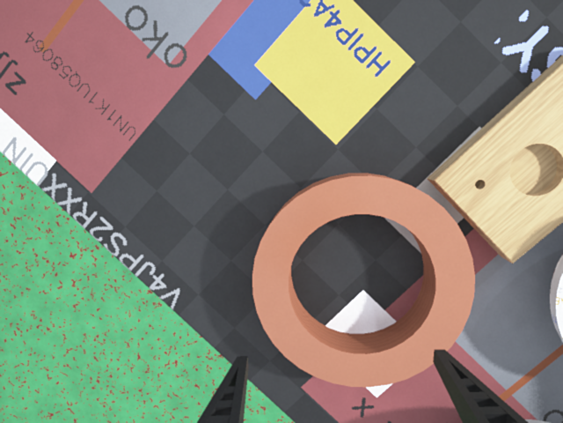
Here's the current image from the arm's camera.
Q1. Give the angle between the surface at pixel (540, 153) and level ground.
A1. Roughly 0 deg.

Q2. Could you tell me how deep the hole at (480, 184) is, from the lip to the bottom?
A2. Roughly 7 mm.

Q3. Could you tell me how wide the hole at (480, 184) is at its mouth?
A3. Roughly 5 mm.

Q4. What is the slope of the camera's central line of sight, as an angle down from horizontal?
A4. Roughly 80 deg.

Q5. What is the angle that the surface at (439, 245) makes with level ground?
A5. Roughly 0 deg.

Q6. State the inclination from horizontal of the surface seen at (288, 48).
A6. Roughly 0 deg.

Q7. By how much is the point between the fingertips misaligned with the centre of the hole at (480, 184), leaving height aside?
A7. Roughly 94 mm.

